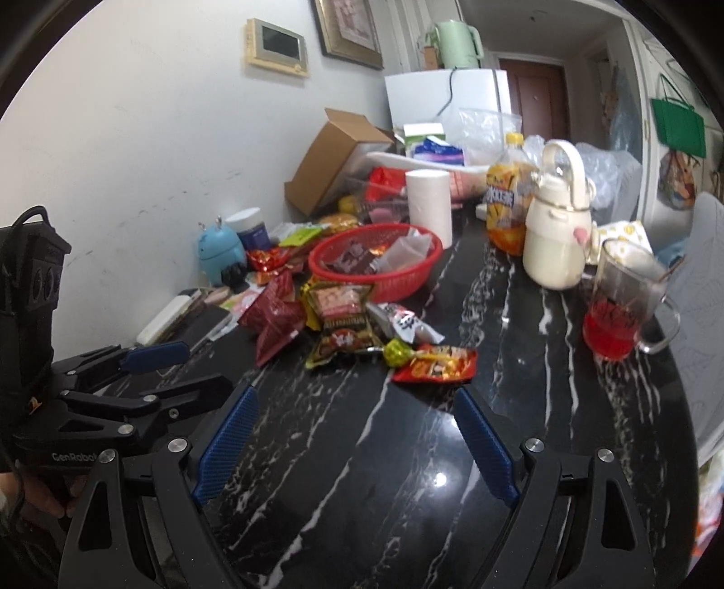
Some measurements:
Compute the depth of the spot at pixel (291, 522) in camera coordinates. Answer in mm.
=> 158 millimeters
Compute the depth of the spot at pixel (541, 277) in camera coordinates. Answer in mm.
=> 316 millimeters
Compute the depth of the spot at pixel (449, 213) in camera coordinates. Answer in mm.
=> 430 millimeters
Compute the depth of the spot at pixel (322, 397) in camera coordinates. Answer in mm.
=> 254 millimeters
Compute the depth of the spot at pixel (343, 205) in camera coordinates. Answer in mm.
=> 640 millimeters
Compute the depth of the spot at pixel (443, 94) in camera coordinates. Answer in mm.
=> 805 millimeters
